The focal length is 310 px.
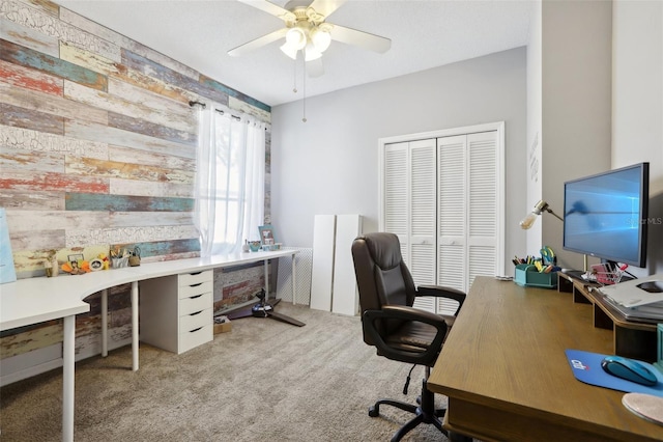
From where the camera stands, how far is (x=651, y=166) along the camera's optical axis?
1.21m

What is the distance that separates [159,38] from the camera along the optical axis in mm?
2764

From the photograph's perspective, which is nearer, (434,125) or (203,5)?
(203,5)

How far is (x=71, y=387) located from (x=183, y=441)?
590 millimetres

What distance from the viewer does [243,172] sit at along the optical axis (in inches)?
151

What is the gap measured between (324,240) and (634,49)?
10.1 ft

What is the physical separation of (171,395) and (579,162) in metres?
2.86

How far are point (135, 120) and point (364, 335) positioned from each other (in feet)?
9.03

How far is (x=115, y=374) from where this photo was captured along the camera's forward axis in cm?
222

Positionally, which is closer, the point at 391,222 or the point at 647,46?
the point at 647,46

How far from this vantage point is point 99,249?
2572 mm

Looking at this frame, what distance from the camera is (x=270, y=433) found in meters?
1.62

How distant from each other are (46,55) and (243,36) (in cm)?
147

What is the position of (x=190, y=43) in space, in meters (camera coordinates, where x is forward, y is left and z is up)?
(2.83, 1.31, 1.64)

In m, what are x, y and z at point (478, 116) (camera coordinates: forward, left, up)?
(3.13, -1.50, 1.06)

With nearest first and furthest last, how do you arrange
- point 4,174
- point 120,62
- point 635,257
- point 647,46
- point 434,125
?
point 635,257 → point 647,46 → point 4,174 → point 120,62 → point 434,125

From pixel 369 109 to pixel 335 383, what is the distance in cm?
298

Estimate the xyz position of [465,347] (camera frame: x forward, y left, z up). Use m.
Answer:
(0.90, -0.39, -0.37)

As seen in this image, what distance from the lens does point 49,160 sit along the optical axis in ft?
7.44

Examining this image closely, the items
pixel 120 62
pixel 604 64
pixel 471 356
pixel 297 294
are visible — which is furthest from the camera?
pixel 297 294

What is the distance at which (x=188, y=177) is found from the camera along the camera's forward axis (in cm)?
330

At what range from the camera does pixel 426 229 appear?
340cm
